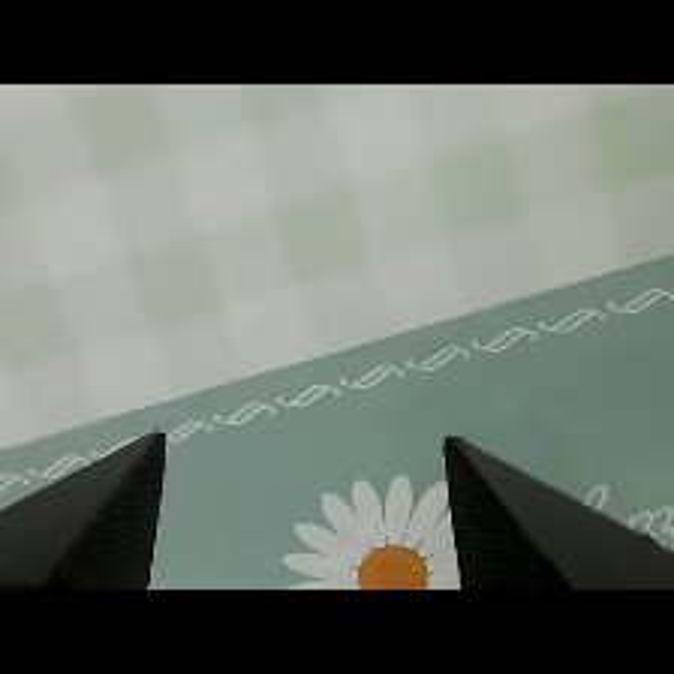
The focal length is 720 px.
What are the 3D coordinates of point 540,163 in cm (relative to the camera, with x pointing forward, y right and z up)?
(35.2, 11.0, 9.0)

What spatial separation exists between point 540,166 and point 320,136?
108 mm

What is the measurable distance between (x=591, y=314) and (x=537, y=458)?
81 millimetres

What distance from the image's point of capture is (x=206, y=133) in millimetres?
354

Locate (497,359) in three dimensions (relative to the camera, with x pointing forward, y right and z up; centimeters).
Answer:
(37.2, 9.5, -0.6)

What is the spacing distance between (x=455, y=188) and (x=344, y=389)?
4.58 inches

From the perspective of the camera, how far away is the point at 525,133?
0.350 metres

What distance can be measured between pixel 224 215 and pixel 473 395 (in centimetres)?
15.8

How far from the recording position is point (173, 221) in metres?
0.363

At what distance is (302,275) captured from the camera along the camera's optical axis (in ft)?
1.203

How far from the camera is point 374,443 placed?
0.384 m

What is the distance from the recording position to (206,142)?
35.5 centimetres

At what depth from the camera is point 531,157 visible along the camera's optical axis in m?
0.352

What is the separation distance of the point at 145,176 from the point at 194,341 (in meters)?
0.087

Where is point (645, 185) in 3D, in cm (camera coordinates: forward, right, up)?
(35.3, 16.2, 8.0)

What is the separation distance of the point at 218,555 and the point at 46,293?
0.553ft

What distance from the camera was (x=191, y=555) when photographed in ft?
1.314

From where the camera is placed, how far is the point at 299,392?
37.9 cm
